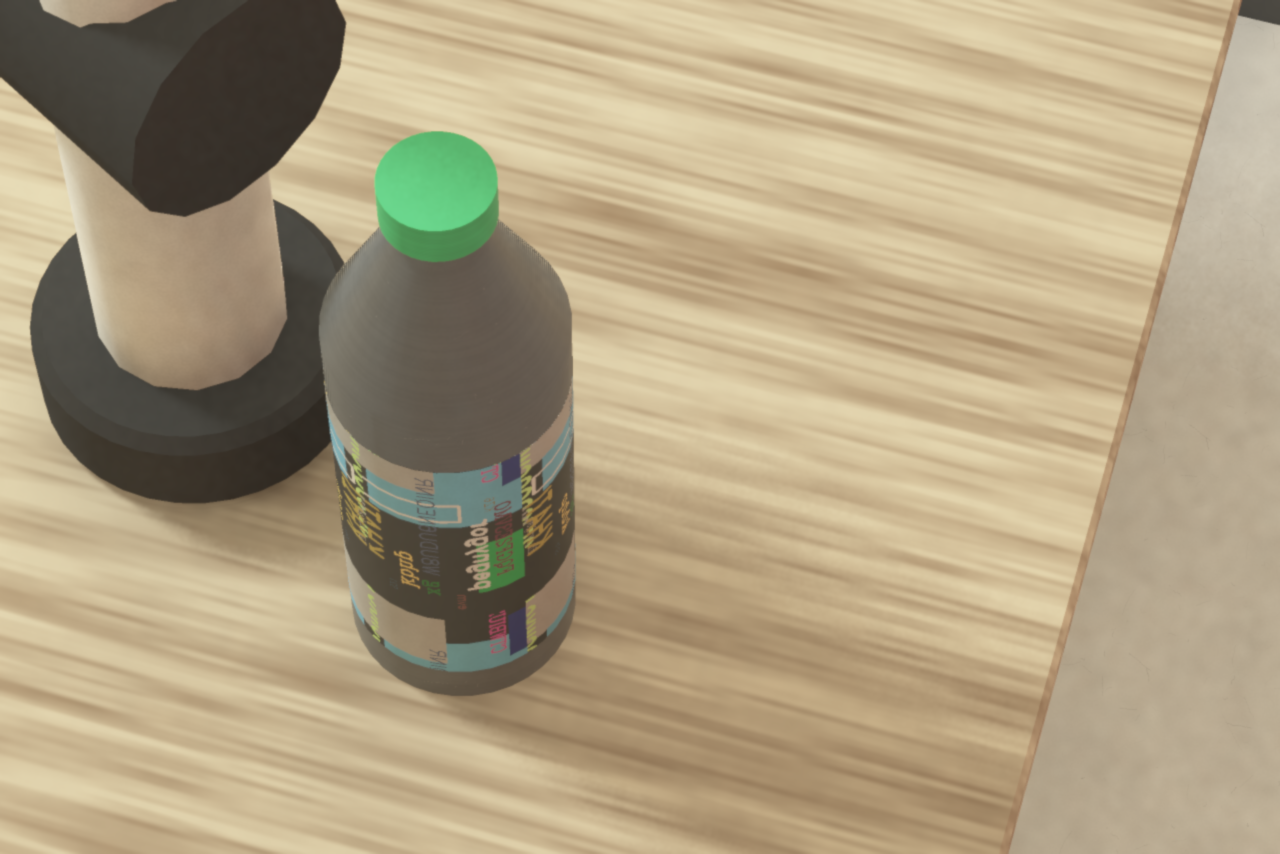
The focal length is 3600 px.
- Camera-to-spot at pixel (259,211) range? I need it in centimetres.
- Approximately 100.0 centimetres.
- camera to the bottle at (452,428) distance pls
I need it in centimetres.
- Approximately 91.0 centimetres.
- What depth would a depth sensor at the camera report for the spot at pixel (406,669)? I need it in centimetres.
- Approximately 102.7 centimetres.
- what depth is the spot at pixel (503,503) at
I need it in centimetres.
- Approximately 94.7 centimetres.
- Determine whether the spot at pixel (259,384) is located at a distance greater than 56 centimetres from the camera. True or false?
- True.
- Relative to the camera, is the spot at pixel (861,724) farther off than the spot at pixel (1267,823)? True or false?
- False.
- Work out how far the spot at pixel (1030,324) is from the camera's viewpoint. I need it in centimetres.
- Approximately 110.2 centimetres.
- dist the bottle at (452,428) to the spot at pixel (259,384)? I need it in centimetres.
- Approximately 15.1 centimetres.
